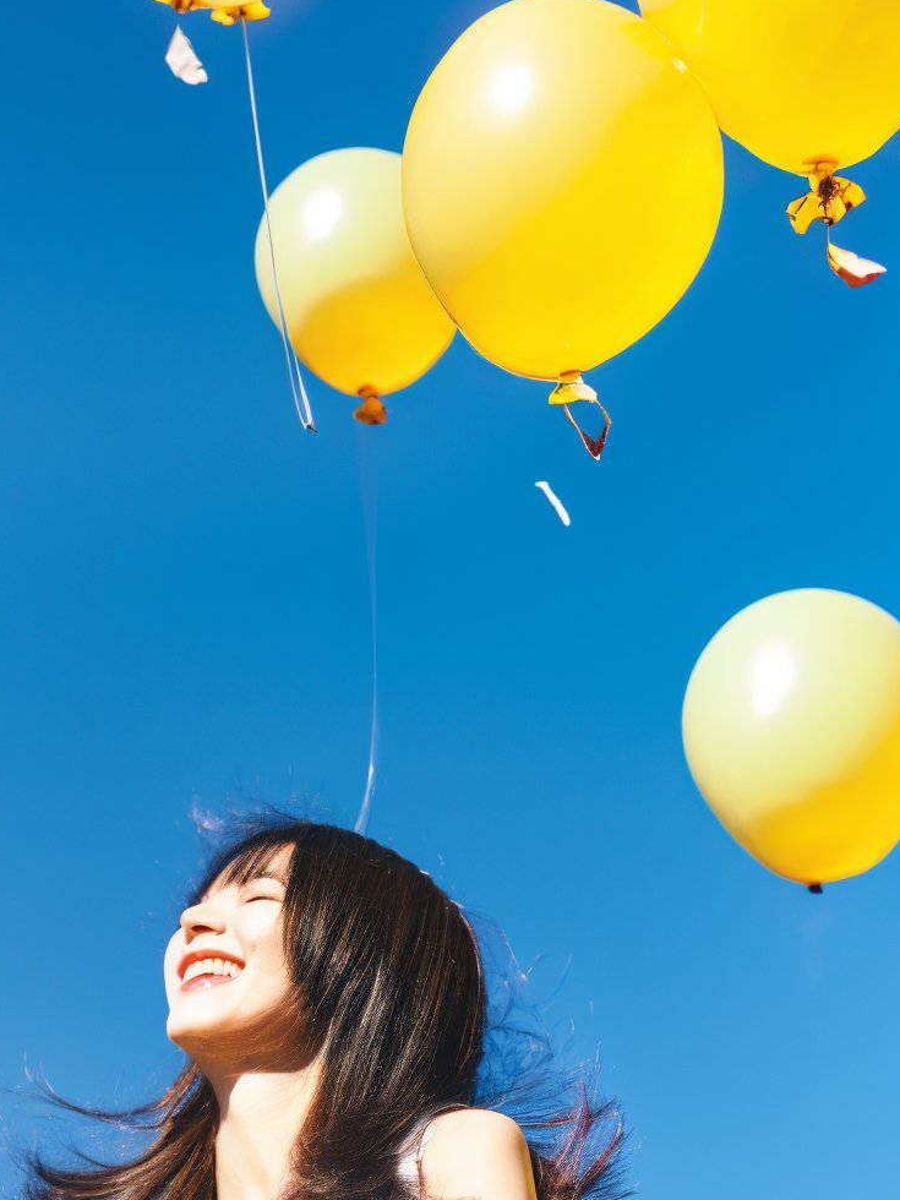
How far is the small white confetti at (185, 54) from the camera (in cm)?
380.7
